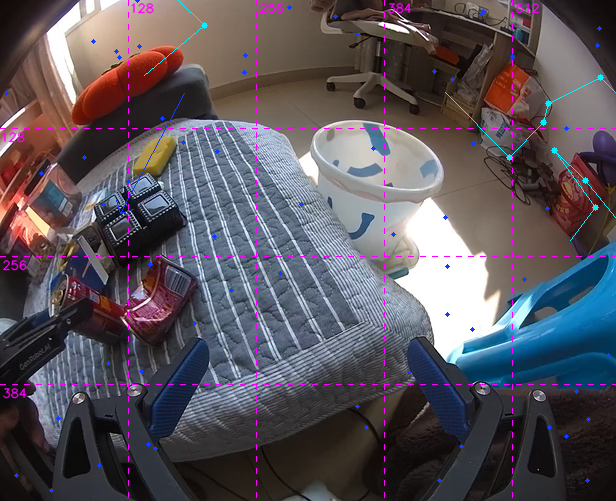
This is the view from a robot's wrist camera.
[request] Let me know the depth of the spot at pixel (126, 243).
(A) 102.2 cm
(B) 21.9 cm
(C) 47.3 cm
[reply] (B) 21.9 cm
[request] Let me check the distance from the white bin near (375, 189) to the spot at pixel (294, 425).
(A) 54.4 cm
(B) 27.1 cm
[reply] (B) 27.1 cm
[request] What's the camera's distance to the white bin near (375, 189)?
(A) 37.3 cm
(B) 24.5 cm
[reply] (B) 24.5 cm
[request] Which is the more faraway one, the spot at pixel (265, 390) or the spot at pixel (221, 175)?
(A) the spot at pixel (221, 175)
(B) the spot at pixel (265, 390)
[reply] (A) the spot at pixel (221, 175)
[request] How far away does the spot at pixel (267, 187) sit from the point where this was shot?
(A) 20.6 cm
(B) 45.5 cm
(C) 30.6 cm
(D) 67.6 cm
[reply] (C) 30.6 cm
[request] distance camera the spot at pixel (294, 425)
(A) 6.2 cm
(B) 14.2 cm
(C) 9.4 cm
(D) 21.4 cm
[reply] (D) 21.4 cm
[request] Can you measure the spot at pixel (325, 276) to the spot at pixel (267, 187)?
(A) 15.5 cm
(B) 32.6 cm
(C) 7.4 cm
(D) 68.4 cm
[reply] (A) 15.5 cm
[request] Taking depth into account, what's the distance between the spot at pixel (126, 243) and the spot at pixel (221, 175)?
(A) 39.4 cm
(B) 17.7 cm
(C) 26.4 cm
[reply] (B) 17.7 cm
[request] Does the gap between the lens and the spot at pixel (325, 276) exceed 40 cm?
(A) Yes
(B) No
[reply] (B) No
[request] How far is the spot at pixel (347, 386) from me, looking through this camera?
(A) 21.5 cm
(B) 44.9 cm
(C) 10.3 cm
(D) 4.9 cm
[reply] (A) 21.5 cm
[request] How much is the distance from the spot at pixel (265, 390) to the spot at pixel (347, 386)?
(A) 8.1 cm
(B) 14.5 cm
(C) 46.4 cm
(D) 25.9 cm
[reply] (A) 8.1 cm
